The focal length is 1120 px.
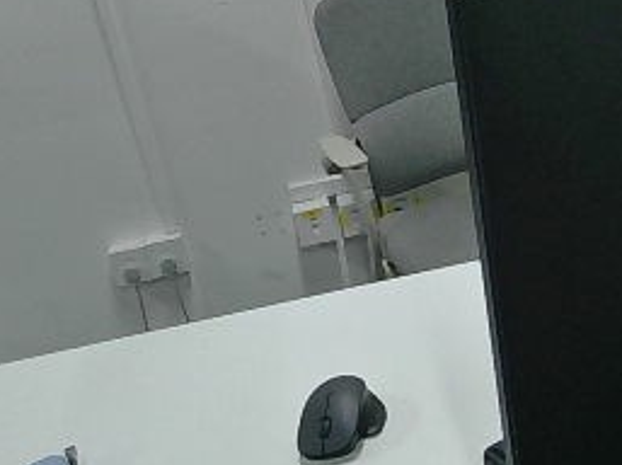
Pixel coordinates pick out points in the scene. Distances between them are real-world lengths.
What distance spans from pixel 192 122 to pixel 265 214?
10.51 inches

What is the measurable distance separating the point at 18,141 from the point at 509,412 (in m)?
2.024

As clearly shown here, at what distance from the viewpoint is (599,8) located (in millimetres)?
529

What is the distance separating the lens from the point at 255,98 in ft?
8.018

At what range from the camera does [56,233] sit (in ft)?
8.362

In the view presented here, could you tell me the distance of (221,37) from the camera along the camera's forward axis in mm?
2390

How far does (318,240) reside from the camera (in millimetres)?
2539

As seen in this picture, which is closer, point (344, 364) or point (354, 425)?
point (354, 425)

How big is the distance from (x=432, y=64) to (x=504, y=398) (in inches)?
67.32

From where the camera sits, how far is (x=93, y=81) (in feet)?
7.922

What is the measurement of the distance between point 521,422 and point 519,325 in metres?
0.061

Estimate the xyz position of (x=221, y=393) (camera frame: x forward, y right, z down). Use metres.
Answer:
(1.121, -0.090, 0.162)

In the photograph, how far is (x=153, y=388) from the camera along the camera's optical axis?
116.4cm

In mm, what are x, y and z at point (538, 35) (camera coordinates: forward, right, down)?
(521, 106, -92)

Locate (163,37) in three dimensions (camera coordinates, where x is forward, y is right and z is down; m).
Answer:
(2.384, -0.311, -0.411)

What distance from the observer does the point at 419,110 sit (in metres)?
2.254

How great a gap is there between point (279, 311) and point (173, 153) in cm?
128.2

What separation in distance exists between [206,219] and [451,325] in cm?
146.2

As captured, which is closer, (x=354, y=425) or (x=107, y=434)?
(x=354, y=425)

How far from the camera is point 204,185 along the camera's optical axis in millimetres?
2514
